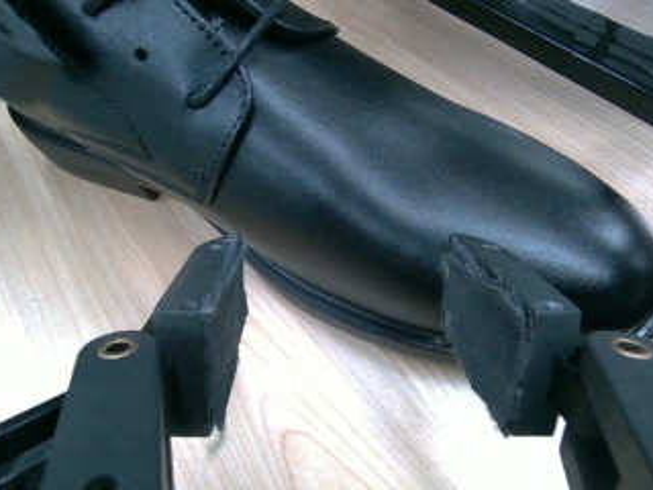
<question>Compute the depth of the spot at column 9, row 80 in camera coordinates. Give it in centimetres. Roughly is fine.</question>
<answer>12 centimetres</answer>
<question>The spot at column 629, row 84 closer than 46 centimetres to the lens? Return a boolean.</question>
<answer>true</answer>
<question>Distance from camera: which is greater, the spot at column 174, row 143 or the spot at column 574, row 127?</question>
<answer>the spot at column 574, row 127</answer>
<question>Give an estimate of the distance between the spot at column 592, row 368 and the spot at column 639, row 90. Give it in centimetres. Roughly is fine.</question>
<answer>17 centimetres</answer>
